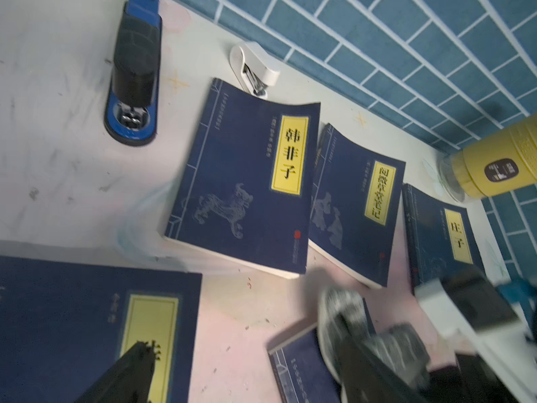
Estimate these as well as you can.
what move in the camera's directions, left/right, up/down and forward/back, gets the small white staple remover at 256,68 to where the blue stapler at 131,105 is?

left 96 mm, down 81 mm, back 91 mm

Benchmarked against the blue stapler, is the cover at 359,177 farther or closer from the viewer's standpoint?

farther

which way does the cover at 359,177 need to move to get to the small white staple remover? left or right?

left

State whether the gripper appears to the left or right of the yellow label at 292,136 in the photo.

left

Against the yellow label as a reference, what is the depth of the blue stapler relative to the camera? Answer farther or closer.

closer

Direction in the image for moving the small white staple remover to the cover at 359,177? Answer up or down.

down

